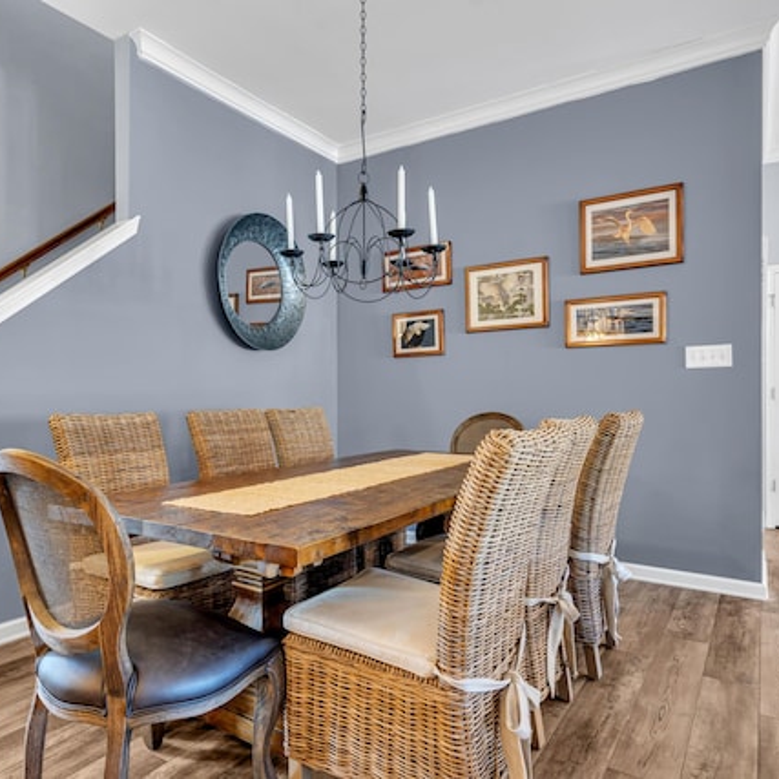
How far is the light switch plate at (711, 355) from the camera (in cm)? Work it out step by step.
Edge pixels: (684, 358), (732, 355)
Physical span ≈ 24.8 cm
Apparent span = √((732 − 684)² + (358 − 355)²) = 48 px
Focal length ≈ 580 px
Distance from the camera = focal length × physical span ÷ apparent span = 580 × 24.8 ÷ 48 = 299.7 cm
